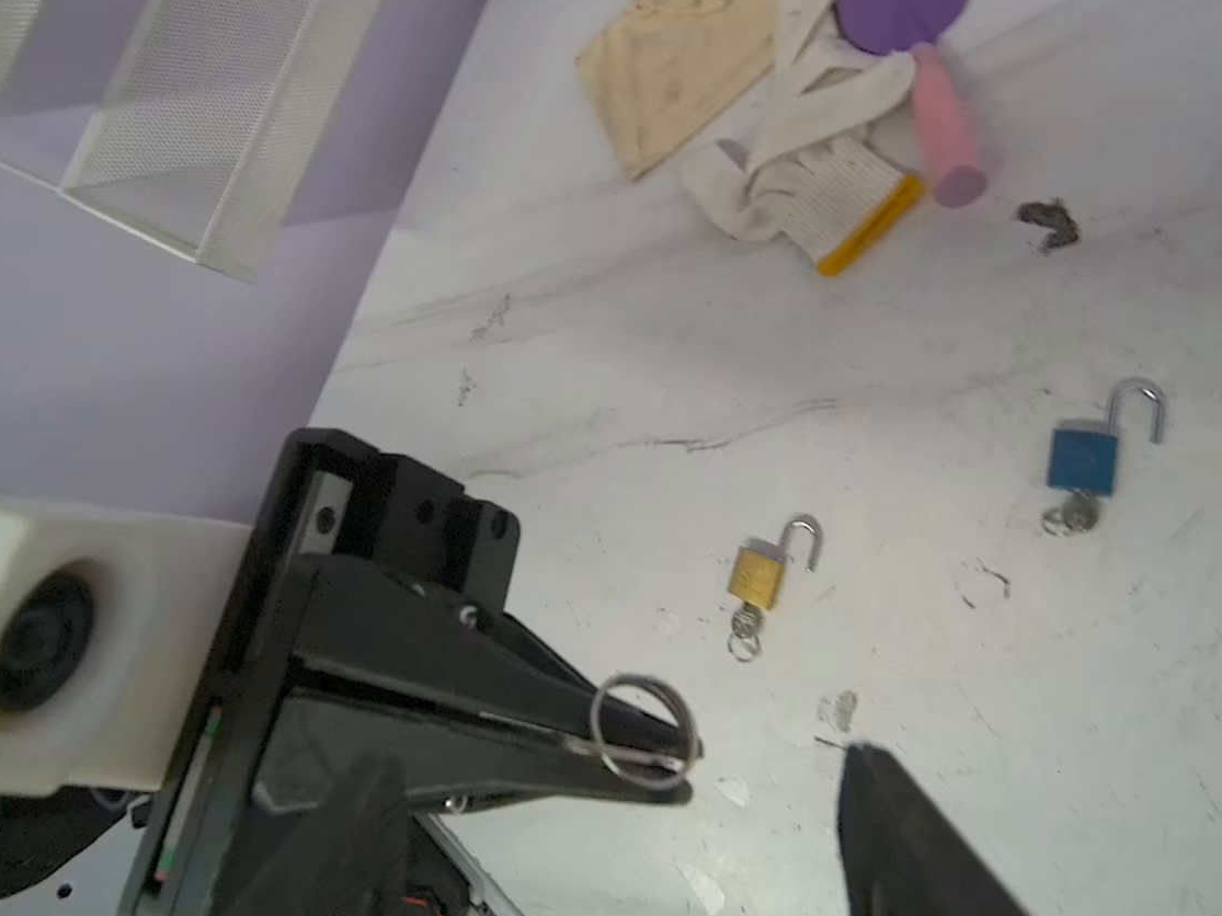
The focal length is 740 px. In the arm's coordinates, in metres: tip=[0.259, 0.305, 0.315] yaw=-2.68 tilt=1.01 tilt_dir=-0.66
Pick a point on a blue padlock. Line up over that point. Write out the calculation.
Blue padlock: at (1082, 450)
Spot straight below the gripper: (995, 722)
Gap right in the picture: about 0.057 m
Gap up in the picture: about 0.103 m
Picture right, in the arm's axes = (cos(yaw), sin(yaw)) = (cos(-2.68), sin(-2.68)) = (-0.895, -0.445)
Picture up, in the arm's axes = (-sin(yaw), cos(yaw)) = (0.445, -0.895)
Move = gap right * picture right + gap up * picture up = 0.057 * (-0.895, -0.445) + 0.103 * (0.445, -0.895) = (-0.005, -0.118) m
Goal = tip + move = (0.259, 0.305) + (-0.005, -0.118) = (0.254, 0.187) m
Length of the move = sqrt((-0.005)^2 + (-0.118)^2) = 0.118 m
Lined up already (within 0.02 m)? 0.118 >= 0.02, so no
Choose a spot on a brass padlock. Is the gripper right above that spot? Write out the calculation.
Brass padlock: at (761, 564)
Spot straight below the gripper: (995, 722)
Gap right in the picture: about -0.098 m
Gap up in the picture: about 0.071 m
Picture right, in the arm's axes = (cos(yaw), sin(yaw)) = (cos(-2.68), sin(-2.68)) = (-0.895, -0.445)
Picture up, in the arm's axes = (-sin(yaw), cos(yaw)) = (0.445, -0.895)
Move = gap right * picture right + gap up * picture up = -0.098 * (-0.895, -0.445) + 0.071 * (0.445, -0.895) = (0.119, -0.020) m
Goal = tip + move = (0.259, 0.305) + (0.119, -0.020) = (0.378, 0.285) m
Length of the move = sqrt(0.119^2 + (-0.020)^2) = 0.121 m
Lined up (within 0.02 m)? 0.121 >= 0.02, so no
